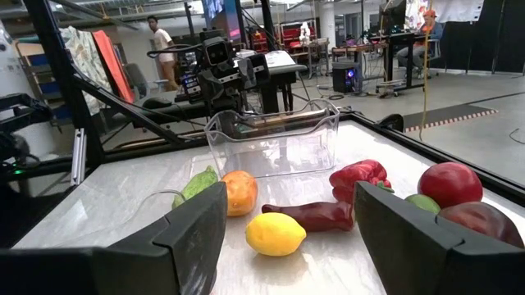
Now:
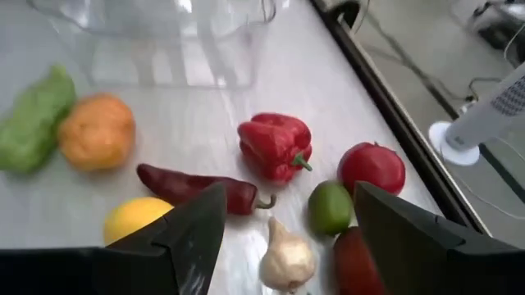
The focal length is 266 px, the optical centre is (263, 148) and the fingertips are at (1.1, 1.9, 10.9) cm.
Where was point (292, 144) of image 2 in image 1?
[373, 173]
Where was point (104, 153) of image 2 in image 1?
[243, 194]
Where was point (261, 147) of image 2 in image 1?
[349, 179]
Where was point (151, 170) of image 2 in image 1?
[272, 207]
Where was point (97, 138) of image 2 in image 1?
[238, 187]
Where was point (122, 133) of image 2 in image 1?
[252, 187]
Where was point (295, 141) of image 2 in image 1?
[374, 172]
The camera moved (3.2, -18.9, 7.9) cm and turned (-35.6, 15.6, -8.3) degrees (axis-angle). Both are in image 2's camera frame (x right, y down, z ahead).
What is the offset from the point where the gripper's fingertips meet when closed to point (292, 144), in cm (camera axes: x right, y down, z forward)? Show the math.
In image 1: (373, 173)
Lens distortion: small
With the camera's turn undone = (373, 173) rotated by (35.6, -15.6, 8.3) degrees = (310, 10)
Shift in y = 10 − 144 = -134 px
Pixels from centre = 10 − 148 = -138 px
Depth = (focal length × move down − pixels from centre × move ahead) / shift = (266 × (-18.9) − (-138) × 7.9) / (-134) = (-5027.4 − (-1090.2)) / (-134) = -3937.2 / (-134) = 29.4 cm
Right of the camera = (x − centre x) × depth / focal length = (292 − 263) × 29.4 / 266 = 3.2 cm
Down from the camera = (y − centre y) × depth / focal length = (144 − 148) × 29.4 / 266 = -0.4 cm
Offset = (right, down, depth) − fingertips = (3.2, -0.4, 29.4) − (1.1, 1.9, 10.9) = (2.1, -2.3, 18.5) cm
Would closing now pinch that exact spot? no
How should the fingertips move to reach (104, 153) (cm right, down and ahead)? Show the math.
In image 1: (243, 194)
Lens distortion: small
With the camera's turn undone = (243, 194) rotated by (35.6, -15.6, 8.3) degrees = (164, 6)
Shift in y = 6 − 153 = -147 px
Pixels from centre = 6 − 148 = -142 px
Depth = (focal length × move down − pixels from centre × move ahead) / shift = (266 × (-18.9) − (-142) × 7.9) / (-147) = (-5027.4 − (-1121.8)) / (-147) = -3905.6 / (-147) = 26.6 cm
Right of the camera = (x − centre x) × depth / focal length = (104 − 263) × 26.6 / 266 = -15.9 cm
Down from the camera = (y − centre y) × depth / focal length = (153 − 148) × 26.6 / 266 = 0.5 cm
Offset = (right, down, depth) − fingertips = (-15.9, 0.5, 26.6) − (1.1, 1.9, 10.9) = (-17.0, -1.4, 15.7) cm
Would closing now pinch that exact spot? no
